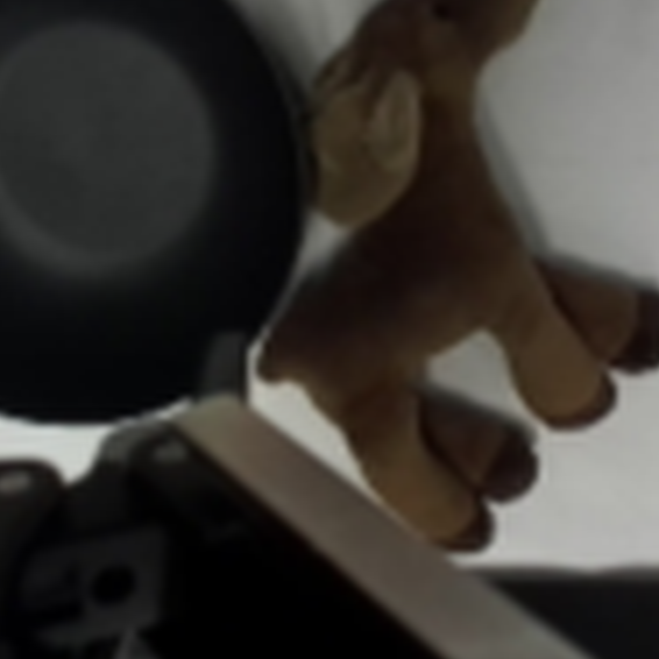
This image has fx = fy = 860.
- Guess how far the deer at pixel (435, 265) is from the lens.
- 11.1 in
- Where in the image do you see a black bowl, and how far from the camera (in inches)?
- (46, 159), 12.8 in
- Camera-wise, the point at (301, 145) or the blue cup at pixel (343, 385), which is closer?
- blue cup not found
- Please tell me whether the point at (407, 180) or the point at (527, 74) is farther from the camera.
- the point at (527, 74)
- camera to the point at (223, 315) distance pls
- 12.1 in
